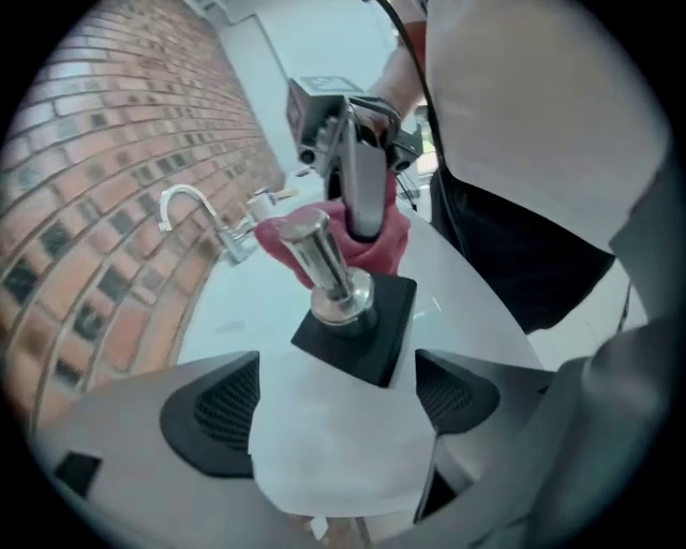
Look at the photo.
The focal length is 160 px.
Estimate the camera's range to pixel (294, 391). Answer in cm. 18.4 cm
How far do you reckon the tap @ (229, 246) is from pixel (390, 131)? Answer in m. 0.453 m
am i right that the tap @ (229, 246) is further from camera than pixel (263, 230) Yep
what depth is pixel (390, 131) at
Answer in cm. 13.1 cm
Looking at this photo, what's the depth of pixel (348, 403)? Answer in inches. 6.1 in
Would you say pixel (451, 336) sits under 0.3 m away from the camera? Yep
